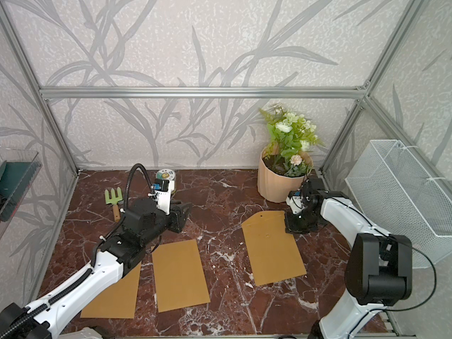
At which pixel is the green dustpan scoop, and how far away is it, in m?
(14, 173), 0.770 m
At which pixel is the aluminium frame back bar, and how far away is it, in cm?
(359, 92), 95.3 cm
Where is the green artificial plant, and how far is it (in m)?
(292, 137), 0.928 m
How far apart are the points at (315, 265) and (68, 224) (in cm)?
94.7
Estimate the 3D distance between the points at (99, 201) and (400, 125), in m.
1.114
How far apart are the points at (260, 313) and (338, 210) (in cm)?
41.7
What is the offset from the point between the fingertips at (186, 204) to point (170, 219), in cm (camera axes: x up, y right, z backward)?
-3.5, -4.2, 8.6
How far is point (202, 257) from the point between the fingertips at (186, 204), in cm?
26.7
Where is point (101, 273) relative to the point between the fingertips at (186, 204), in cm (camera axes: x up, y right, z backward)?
-12.4, -16.4, 25.9
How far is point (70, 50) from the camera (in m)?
0.866
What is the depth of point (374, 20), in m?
0.806
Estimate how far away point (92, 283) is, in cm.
49.6
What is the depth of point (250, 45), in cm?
86.2
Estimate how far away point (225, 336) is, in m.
0.798
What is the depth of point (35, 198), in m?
0.973
